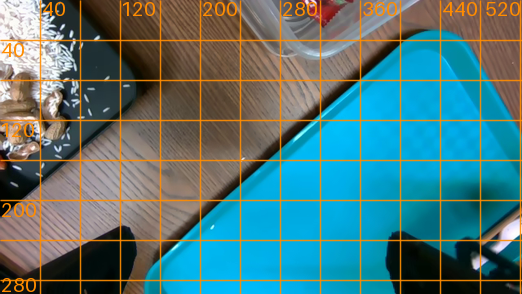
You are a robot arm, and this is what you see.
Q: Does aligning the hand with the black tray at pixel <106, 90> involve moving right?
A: no
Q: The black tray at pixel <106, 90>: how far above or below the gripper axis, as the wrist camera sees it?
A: 15 mm up
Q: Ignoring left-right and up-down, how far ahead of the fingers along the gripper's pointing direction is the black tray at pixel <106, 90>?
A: about 160 mm
